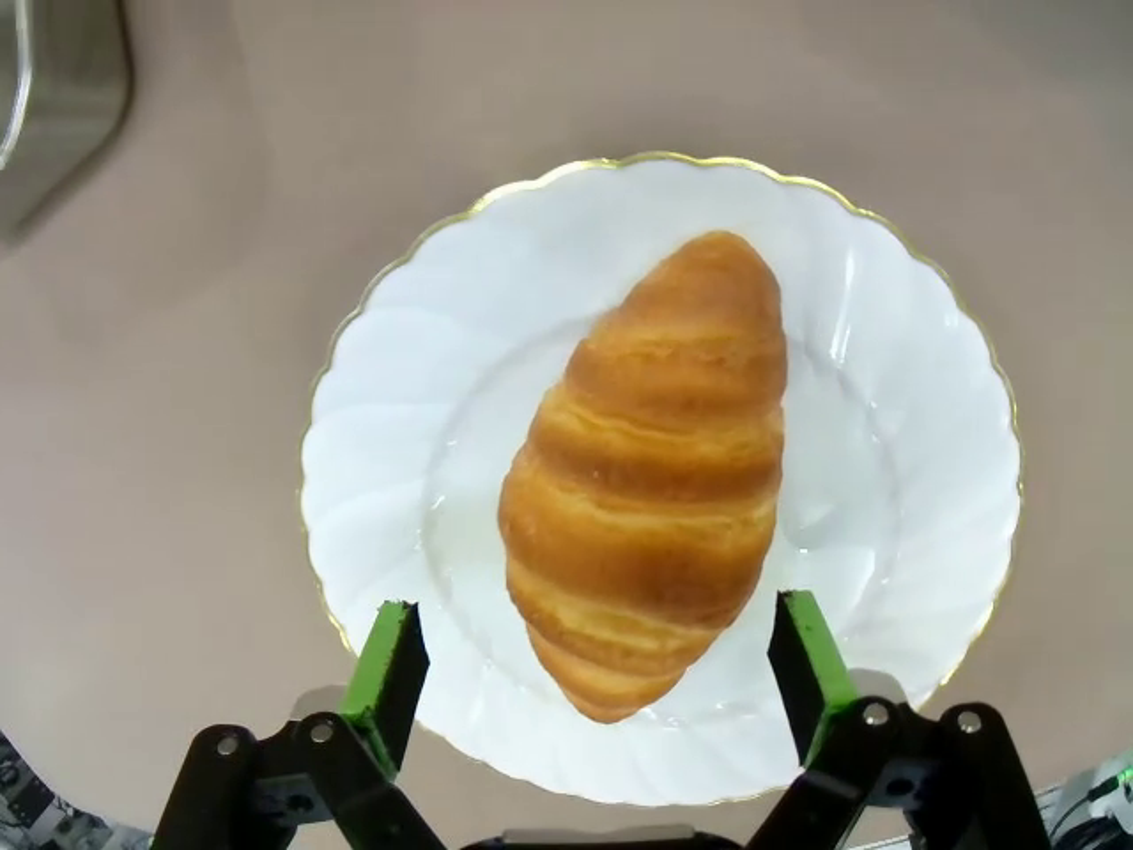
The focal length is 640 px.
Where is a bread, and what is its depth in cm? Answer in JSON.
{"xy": [639, 496], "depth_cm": 13.6}
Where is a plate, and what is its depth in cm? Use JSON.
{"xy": [898, 500], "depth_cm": 16.8}
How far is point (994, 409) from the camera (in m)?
0.15
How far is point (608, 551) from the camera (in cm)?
13.7
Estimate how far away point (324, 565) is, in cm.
19.8
